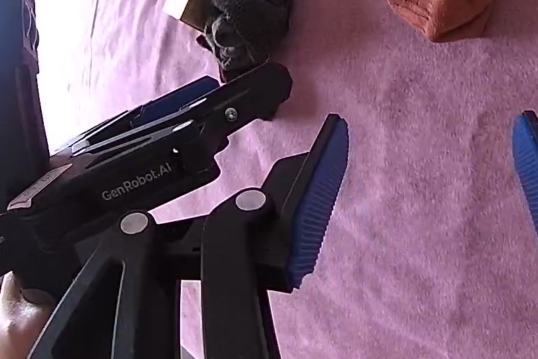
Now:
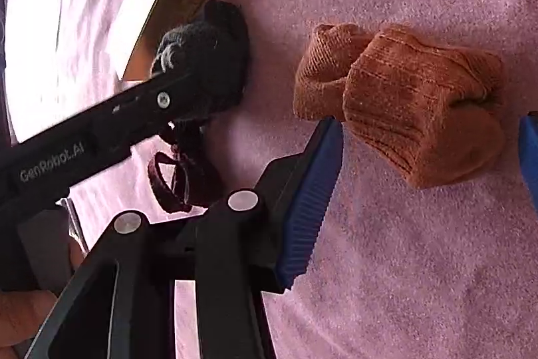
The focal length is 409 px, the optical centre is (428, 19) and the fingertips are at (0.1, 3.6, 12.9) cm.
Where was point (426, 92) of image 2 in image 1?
out of view
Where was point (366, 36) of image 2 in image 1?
out of view
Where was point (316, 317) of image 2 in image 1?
[344, 208]
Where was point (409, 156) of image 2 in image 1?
[427, 4]
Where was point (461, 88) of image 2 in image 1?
out of view
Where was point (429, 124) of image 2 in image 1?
out of view
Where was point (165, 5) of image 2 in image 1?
out of view
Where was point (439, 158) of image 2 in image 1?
out of view
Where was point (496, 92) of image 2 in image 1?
out of view
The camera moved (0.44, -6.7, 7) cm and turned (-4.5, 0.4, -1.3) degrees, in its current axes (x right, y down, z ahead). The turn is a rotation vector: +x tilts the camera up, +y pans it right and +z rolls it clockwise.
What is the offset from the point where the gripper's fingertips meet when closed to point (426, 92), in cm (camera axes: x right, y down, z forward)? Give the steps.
Same point in image 1: out of view, so can't triangulate
Estimated depth ≈ 11.7 cm
Right of the camera = (x - centre x) · depth / focal length = (426 - 428) · 11.7 / 409 = -0.1 cm
Down from the camera = (y - centre y) · depth / focal length = (92 - 19) · 11.7 / 409 = 2.1 cm
From the fingertips = (right, down, depth) - fingertips = (-0.1, 2.1, 11.7) - (0.1, 3.6, 12.9) = (-0.2, -1.5, -1.2) cm
Between the fingers? no
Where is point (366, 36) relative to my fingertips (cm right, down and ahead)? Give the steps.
Same point in image 1: out of view, so can't triangulate
Estimated depth ≈ 14.8 cm
Right of the camera = (x - centre x) · depth / focal length = (366 - 428) · 14.8 / 409 = -2.2 cm
Down from the camera = (y - centre y) · depth / focal length = (36 - 19) · 14.8 / 409 = 0.6 cm
From the fingertips = (right, down, depth) - fingertips = (-2.2, 0.6, 14.8) - (0.1, 3.6, 12.9) = (-2.3, -3.0, 1.9) cm
Between the fingers? no
